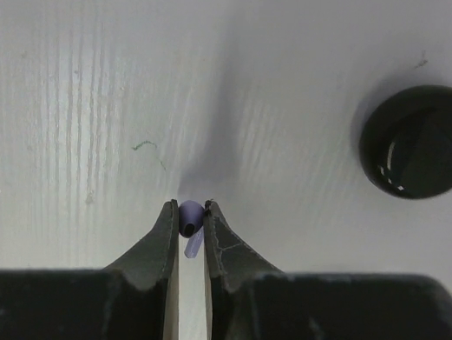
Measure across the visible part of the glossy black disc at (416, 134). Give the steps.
Real span ≈ 4.7 cm
Edge pixels: (416, 86), (416, 198)
Span in the image = 198 − 86 = 112 px
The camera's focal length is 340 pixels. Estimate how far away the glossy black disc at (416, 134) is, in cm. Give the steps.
Distance = focal length × real span / span in the image = 340 × 4.7 / 112 = 14.3 cm
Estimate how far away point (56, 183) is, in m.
0.160
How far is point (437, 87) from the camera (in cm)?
13.4
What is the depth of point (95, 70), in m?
0.141
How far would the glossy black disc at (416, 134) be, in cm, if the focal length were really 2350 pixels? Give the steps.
Distance = focal length × real span / span in the image = 2350 × 4.7 / 112 = 98.6 cm
